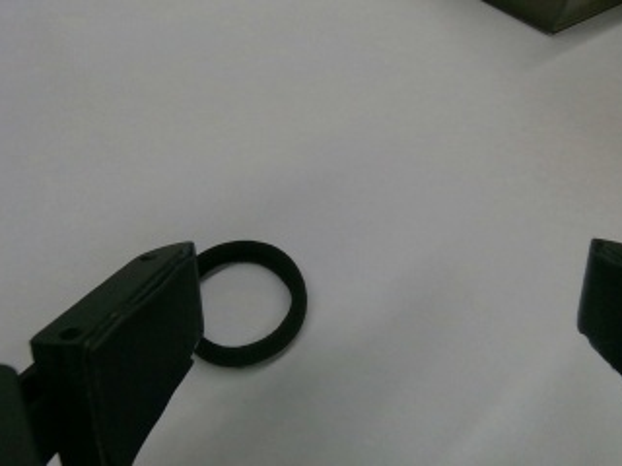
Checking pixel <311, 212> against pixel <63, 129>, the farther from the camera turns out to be pixel <63, 129>.
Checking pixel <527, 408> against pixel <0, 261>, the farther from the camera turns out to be pixel <0, 261>.
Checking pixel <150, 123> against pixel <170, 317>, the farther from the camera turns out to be pixel <150, 123>.
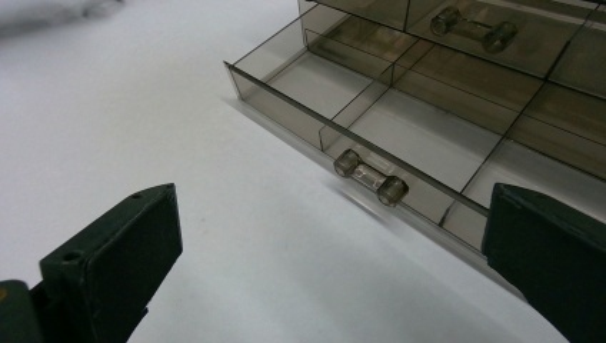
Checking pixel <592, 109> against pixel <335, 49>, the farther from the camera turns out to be pixel <335, 49>.
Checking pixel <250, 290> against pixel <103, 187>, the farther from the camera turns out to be pixel <103, 187>.
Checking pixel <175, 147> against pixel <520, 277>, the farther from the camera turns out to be pixel <175, 147>.
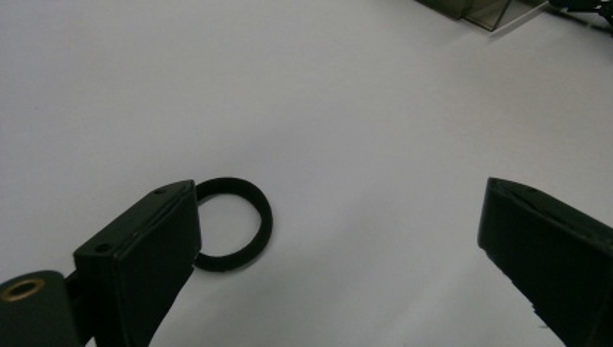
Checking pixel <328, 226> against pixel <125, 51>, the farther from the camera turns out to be pixel <125, 51>.
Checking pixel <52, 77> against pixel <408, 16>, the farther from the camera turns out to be pixel <408, 16>.
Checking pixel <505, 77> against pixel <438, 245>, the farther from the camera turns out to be pixel <505, 77>.
